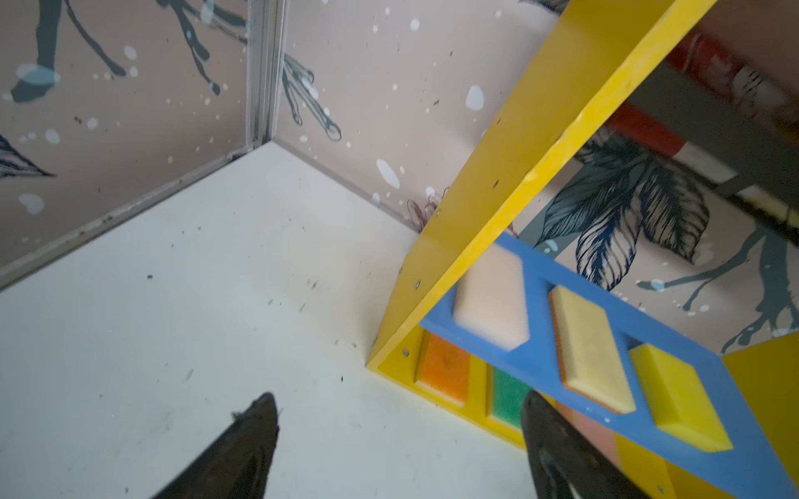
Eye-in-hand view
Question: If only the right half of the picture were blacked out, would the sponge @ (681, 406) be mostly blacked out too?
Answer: yes

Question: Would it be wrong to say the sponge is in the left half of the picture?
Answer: yes

